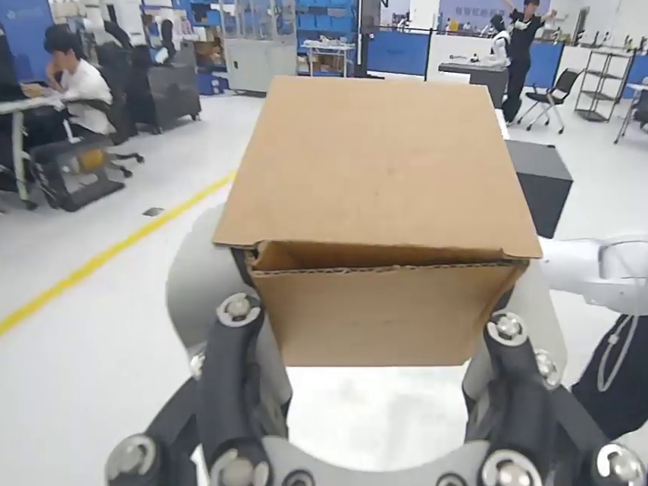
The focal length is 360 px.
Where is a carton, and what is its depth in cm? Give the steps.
Position in the image: (374, 181)
Opposite edges: (218, 222), (532, 222)
Size in the image = 532 − 218 = 314 px
True size ≈ 8.5 cm
Depth = focal length × true size / size in the image = 360 × 8.5 / 314 = 9.7 cm
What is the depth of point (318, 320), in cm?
11.3
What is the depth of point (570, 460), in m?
0.078
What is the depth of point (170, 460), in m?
0.073
